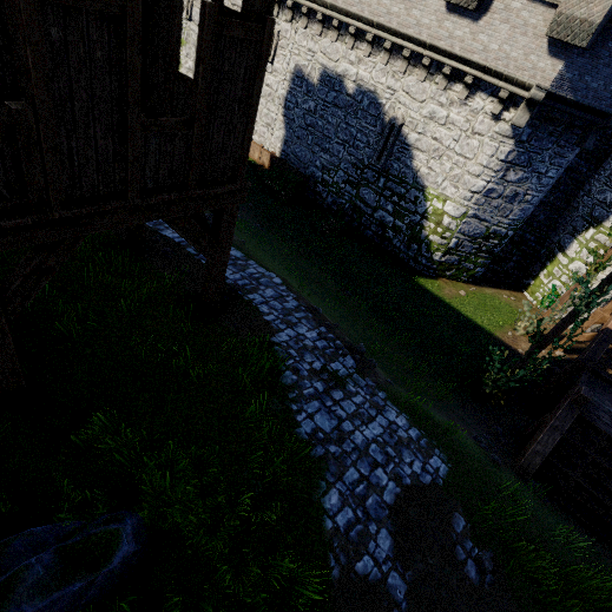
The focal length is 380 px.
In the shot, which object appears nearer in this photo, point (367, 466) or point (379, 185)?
point (367, 466)

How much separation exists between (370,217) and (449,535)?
16668 mm

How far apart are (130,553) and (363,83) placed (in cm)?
2038

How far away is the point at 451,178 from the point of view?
17.7 meters

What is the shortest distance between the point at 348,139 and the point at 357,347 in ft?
47.0

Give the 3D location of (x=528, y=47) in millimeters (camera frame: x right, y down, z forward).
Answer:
(7733, -8937, 14353)

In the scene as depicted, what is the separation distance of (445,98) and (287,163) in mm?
9213

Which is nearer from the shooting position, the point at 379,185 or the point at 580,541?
the point at 580,541

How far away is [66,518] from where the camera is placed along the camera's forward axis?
4.53 m

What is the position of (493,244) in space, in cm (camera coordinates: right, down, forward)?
(899, -286, 1902)

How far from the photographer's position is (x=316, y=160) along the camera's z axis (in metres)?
21.8

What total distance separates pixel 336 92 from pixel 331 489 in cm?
1938

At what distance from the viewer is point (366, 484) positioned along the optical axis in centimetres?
644

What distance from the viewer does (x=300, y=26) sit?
64.7ft

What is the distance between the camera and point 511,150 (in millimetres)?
16184

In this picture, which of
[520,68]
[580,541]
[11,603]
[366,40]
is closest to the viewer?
[11,603]

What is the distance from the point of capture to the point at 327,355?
339 inches

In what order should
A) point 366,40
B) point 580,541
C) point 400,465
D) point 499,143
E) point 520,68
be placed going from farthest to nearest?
point 366,40
point 499,143
point 520,68
point 580,541
point 400,465

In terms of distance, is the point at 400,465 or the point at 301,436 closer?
the point at 301,436

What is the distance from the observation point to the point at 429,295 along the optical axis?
18.4m

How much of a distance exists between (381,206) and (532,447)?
44.3 ft

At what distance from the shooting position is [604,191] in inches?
735

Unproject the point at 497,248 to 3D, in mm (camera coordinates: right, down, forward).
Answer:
(9297, -2727, 19315)
